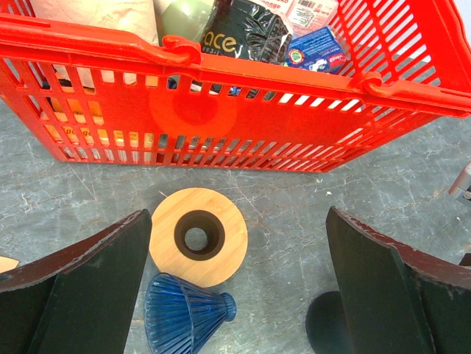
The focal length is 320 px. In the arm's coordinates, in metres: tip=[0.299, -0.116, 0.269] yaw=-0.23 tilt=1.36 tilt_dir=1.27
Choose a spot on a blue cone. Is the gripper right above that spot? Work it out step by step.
Blue cone: pixel (186, 311)
Going straight down, the gripper lands at: (179, 279)
Gap right in the image ≈ 0.009 m
Gap up in the image ≈ -0.029 m
Image right, in the arm's axes = (cos(yaw), sin(yaw)) = (cos(-0.23), sin(-0.23)) = (0.974, -0.228)
Image up, in the arm's axes = (-sin(yaw), cos(yaw)) = (0.228, 0.974)
Move = gap right · image right + gap up · image up = 0.009 · (0.974, -0.228) + (-0.029) · (0.228, 0.974) = (0.002, -0.030) m
Goal = tip + move = (0.299, -0.116) + (0.002, -0.030) = (0.301, -0.146) m
Distance to move = √(0.002² + (-0.030)²) = 0.030 m
Lined up (within 0.02 m)? 0.030 ≥ 0.02, so no
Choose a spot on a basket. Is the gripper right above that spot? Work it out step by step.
Basket: pixel (319, 117)
Going straight down, the gripper lands at: (179, 279)
Gap right in the image ≈ 0.107 m
Gap up in the image ≈ 0.141 m
Image right, in the arm's axes = (cos(yaw), sin(yaw)) = (cos(-0.23), sin(-0.23)) = (0.974, -0.228)
Image up, in the arm's axes = (-sin(yaw), cos(yaw)) = (0.228, 0.974)
Move = gap right · image right + gap up · image up = 0.107 · (0.974, -0.228) + 0.141 · (0.228, 0.974) = (0.136, 0.113) m
Goal = tip + move = (0.299, -0.116) + (0.136, 0.113) = (0.435, -0.003) m
Distance to move = √(0.136² + 0.113²) = 0.177 m
Lined up (within 0.02 m)? 0.177 ≥ 0.02, so no
